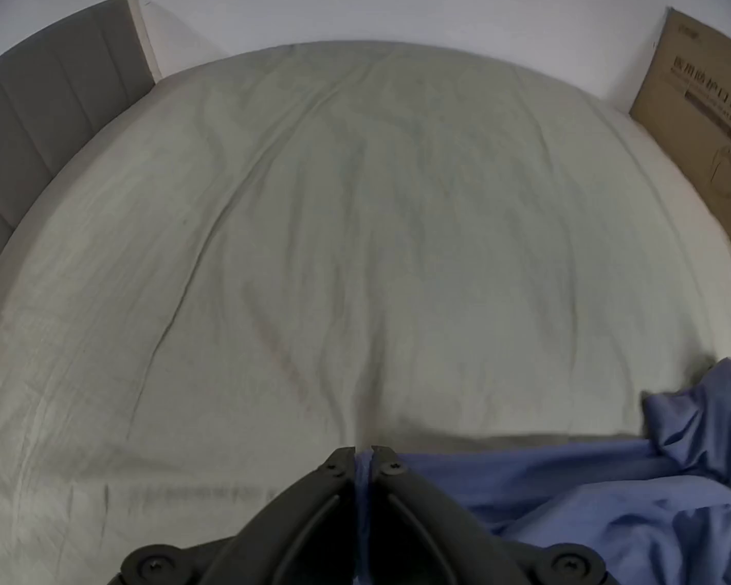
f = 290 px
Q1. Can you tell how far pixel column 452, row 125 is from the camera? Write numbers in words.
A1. Eleven inches.

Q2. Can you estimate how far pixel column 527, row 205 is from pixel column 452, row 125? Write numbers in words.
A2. Five inches.

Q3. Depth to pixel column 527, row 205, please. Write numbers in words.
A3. Nine inches.

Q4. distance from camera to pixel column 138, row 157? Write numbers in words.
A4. Eleven inches.

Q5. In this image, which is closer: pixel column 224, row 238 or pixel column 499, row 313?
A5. Pixel column 499, row 313.

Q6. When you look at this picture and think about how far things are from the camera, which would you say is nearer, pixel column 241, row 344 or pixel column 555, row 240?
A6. Pixel column 241, row 344.

